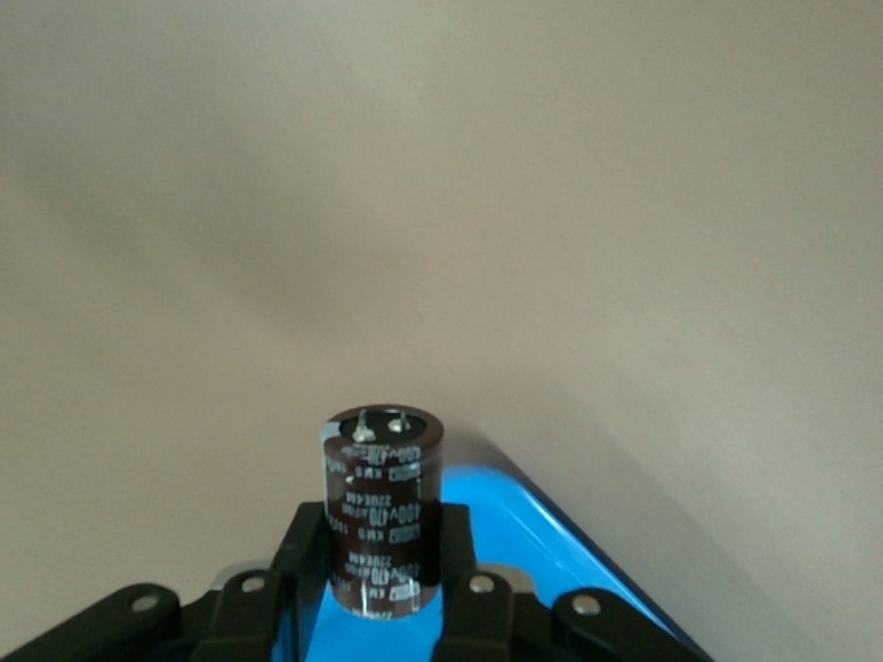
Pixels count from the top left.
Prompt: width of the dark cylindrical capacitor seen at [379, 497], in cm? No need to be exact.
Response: 3 centimeters

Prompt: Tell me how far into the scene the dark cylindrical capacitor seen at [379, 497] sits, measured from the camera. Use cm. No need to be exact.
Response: 13 centimeters

